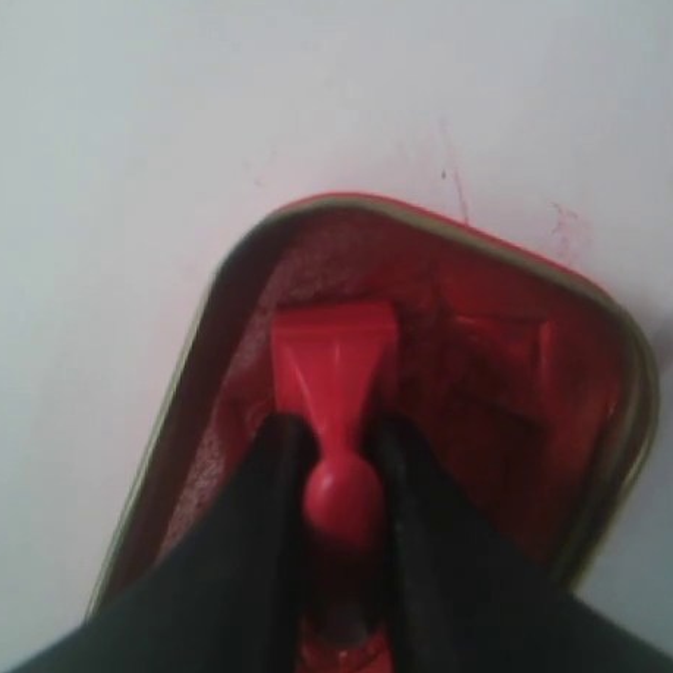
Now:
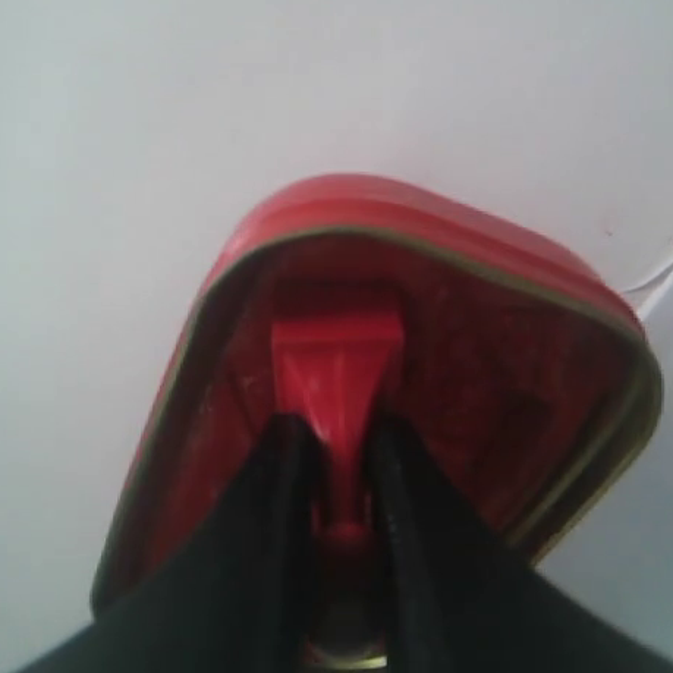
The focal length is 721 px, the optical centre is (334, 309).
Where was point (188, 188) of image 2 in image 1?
[130, 113]
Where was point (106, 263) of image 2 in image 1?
[25, 214]
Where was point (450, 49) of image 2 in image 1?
out of view
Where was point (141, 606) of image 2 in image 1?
on the gripper
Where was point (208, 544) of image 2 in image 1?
on the gripper
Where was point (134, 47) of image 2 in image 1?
out of view
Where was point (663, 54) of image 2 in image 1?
out of view
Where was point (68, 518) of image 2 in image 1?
out of view
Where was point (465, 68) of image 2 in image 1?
out of view
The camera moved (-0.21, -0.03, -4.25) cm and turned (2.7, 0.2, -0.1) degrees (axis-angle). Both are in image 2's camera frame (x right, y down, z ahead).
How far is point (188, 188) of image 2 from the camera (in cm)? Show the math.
In image 1: (130, 113)
Lens distortion: small
Corrected for the turn = (130, 113) rotated by (-2.7, -0.2, 0.1) degrees = (130, 149)
Disparity in x = 130 − 188 = -58 px
Pixels from centre = 130 − 334 = -204 px
Depth = (focal length × move right − pixels from centre × move ahead) / disparity = (721 × (-0.21) − (-204) × (-4.25)) / (-58) = (-151.41 − 867) / (-58) = -1018.41 / (-58) = 17.6 cm
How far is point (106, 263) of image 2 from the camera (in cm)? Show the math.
In image 1: (25, 214)
Lens distortion: small
Corrected for the turn = (25, 214) rotated by (-2.7, -0.2, 0.1) degrees = (24, 248)
Disparity in x = 24 − 106 = -82 px
Pixels from centre = 24 − 334 = -310 px
Depth = (focal length × move right − pixels from centre × move ahead) / disparity = (721 × (-0.21) − (-310) × (-4.25)) / (-82) = (-151.41 − 1317.5) / (-82) = -1468.91 / (-82) = 17.9 cm
